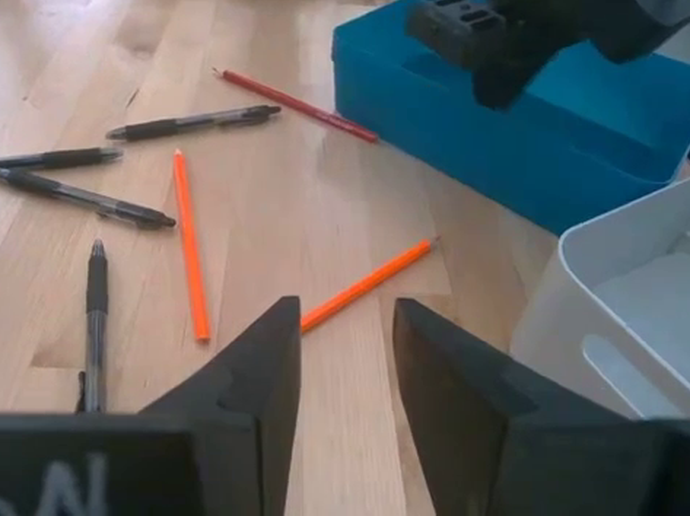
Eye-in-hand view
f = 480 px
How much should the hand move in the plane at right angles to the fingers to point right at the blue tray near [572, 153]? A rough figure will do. Needs 157 mm right and 11 mm up to point at the blue tray.
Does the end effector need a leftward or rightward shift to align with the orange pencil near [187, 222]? Going by the photo, left.
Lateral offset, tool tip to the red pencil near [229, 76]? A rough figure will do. Should be 77 mm left.
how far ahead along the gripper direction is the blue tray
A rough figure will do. Looks like 197 mm.
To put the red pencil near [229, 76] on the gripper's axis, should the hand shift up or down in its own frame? In the tool frame, the vertical direction toward the red pencil near [229, 76] is up.
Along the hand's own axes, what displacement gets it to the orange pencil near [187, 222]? Using the gripper's own axes, the move from the fingertips to the orange pencil near [187, 222] is 86 mm left, 36 mm down and 206 mm forward.
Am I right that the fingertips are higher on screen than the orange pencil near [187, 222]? No.
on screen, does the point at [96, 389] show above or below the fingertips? The point at [96, 389] appears below the fingertips in the 2D image.
